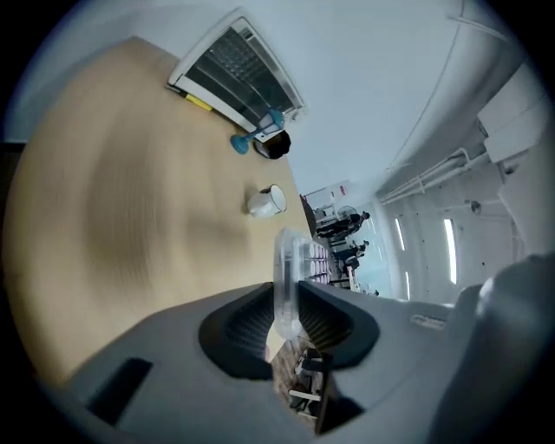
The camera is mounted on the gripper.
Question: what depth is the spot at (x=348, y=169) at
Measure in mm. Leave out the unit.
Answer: 1778

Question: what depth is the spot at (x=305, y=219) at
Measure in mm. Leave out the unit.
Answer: 818

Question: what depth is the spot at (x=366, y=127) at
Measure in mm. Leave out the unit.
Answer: 880

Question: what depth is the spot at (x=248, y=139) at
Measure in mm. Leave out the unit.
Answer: 382

